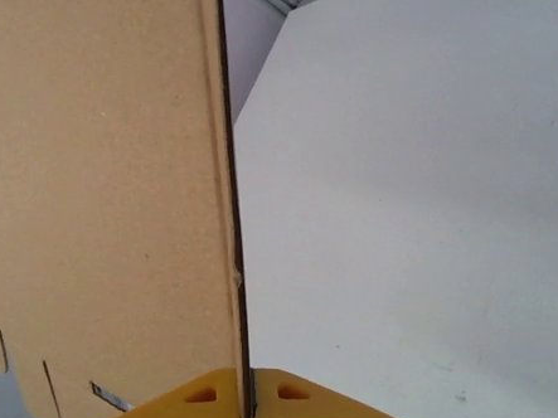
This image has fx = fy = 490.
what is distance of the spot at pixel column 518, row 137 to the camera
14.6 inches
what is distance of the spot at pixel column 538, row 325 to the camera
11.9 inches
what is distance of the spot at pixel column 399, row 315 to the camera
15.2 inches
